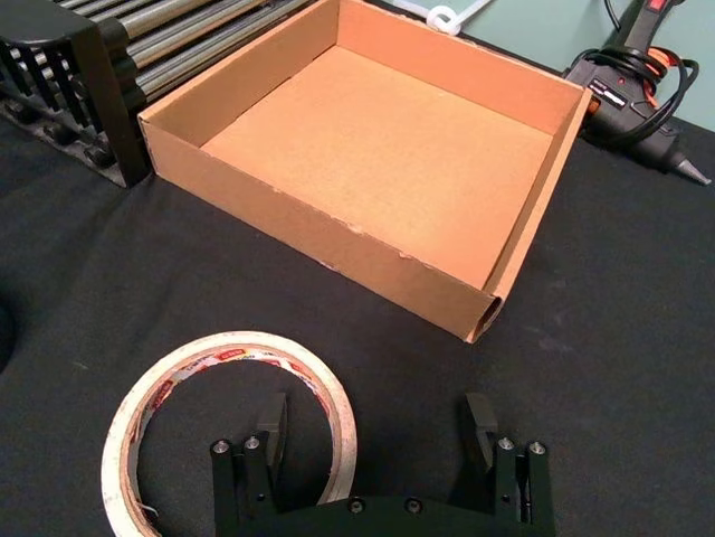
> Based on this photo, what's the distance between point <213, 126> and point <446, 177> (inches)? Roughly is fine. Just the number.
6
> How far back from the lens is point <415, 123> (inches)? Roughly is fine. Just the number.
12
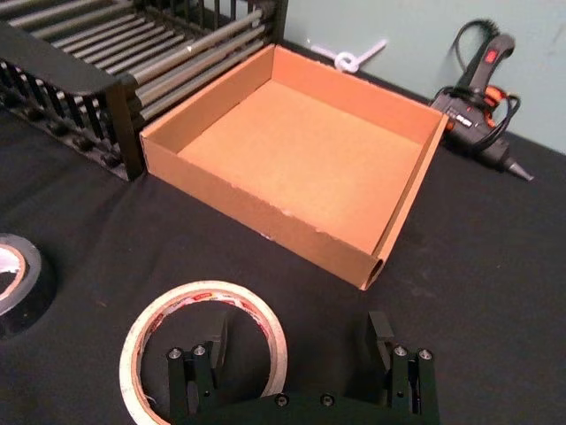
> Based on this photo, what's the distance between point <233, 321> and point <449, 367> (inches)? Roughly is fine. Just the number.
5
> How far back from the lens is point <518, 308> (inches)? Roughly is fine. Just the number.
10
